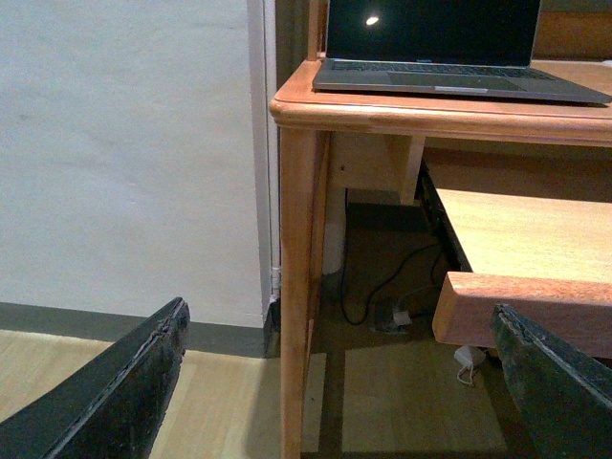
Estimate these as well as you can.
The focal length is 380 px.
1. Is the target, the desk leg at column 297, row 287, left or right of where the fingers are?
Left
2. Estimate how far from the lens the desk leg at column 297, row 287 is. (in m)
Around 0.489 metres
